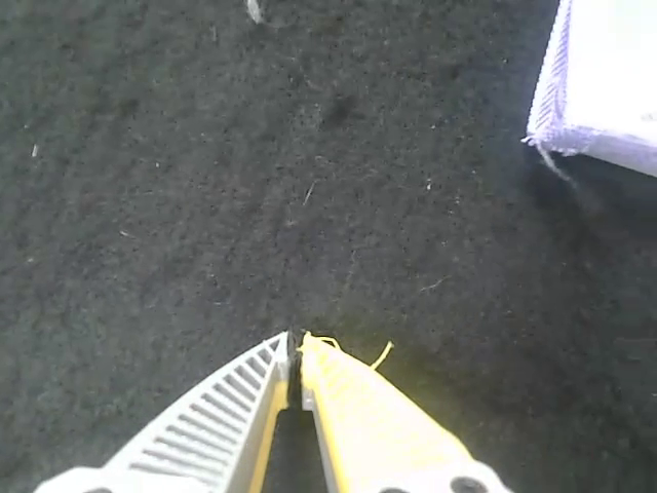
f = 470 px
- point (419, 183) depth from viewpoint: 14.4cm.
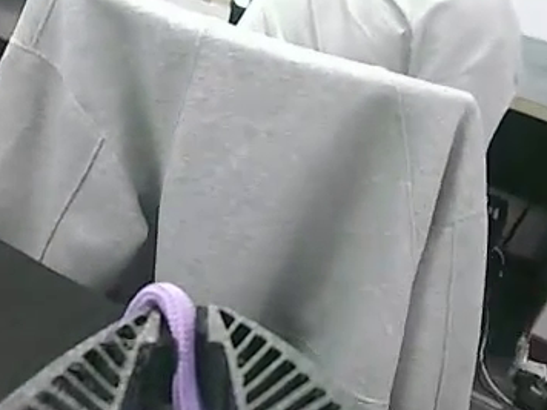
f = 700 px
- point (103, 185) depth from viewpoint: 76.4cm.
